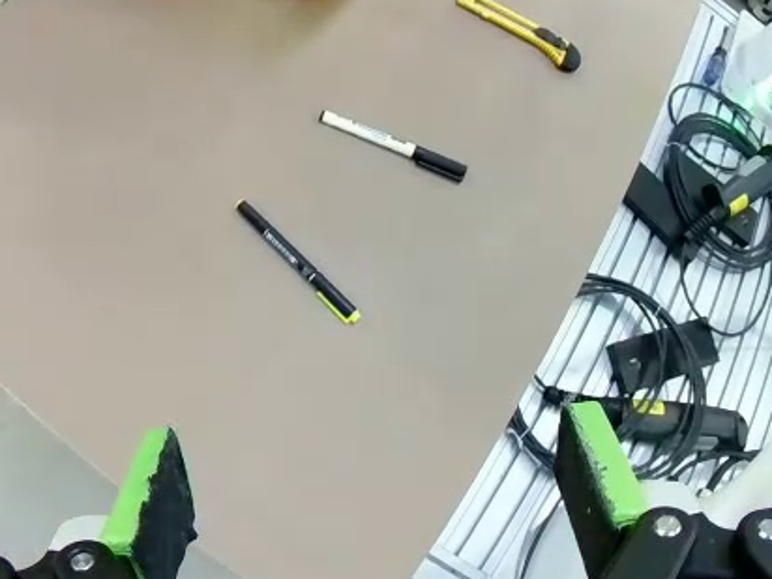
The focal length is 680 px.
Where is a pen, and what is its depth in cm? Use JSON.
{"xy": [296, 261], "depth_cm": 53.1}
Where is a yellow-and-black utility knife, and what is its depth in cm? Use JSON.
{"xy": [563, 55], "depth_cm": 66.1}
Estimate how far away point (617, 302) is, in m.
0.731
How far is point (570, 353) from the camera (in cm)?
69.1
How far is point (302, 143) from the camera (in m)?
0.581
